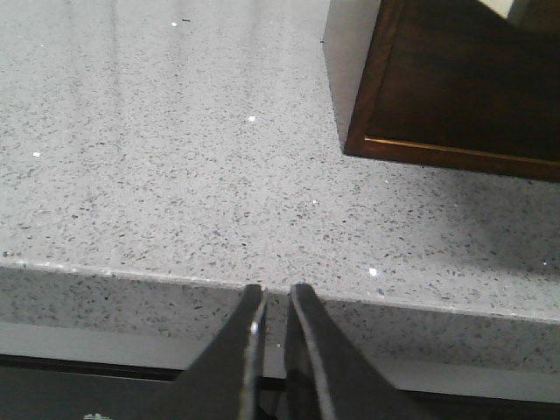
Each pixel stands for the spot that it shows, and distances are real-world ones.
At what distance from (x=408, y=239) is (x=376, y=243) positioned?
0.018m

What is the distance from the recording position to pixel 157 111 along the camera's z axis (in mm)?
299

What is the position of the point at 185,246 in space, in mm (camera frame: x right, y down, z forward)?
(-43, 24, 194)

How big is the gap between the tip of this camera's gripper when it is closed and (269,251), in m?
0.083

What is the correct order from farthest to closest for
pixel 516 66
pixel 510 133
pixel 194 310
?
1. pixel 510 133
2. pixel 516 66
3. pixel 194 310

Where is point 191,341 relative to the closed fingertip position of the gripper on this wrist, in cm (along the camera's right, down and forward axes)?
(-3.8, 3.2, 7.1)

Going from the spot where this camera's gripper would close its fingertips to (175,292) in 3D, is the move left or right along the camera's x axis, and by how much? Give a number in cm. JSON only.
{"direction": "left", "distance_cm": 4.3}

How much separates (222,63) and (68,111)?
15.5 centimetres

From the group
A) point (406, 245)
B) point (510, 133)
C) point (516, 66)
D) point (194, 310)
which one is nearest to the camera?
point (194, 310)

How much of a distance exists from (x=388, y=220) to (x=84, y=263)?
0.488 feet

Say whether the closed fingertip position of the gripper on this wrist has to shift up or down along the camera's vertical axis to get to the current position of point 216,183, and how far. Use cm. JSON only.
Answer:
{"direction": "up", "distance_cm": 3.8}

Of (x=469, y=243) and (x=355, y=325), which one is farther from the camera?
(x=469, y=243)

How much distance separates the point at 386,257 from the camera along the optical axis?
0.676 ft

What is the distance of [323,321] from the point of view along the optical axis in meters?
0.091

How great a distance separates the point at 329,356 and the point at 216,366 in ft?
0.067

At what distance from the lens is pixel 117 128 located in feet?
0.895

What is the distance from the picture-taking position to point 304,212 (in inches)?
8.93

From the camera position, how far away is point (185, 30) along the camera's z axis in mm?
462

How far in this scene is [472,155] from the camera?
276mm

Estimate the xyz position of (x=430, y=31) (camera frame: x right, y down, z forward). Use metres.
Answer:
(0.081, -0.087, 0.235)

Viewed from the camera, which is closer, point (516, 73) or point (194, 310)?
point (194, 310)

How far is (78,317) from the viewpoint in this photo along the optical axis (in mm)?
181

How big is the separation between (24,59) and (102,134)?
0.462 feet

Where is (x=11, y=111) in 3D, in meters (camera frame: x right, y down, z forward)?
(-0.168, -0.051, 0.272)

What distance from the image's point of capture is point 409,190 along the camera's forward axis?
0.843 ft

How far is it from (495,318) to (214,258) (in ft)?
0.401
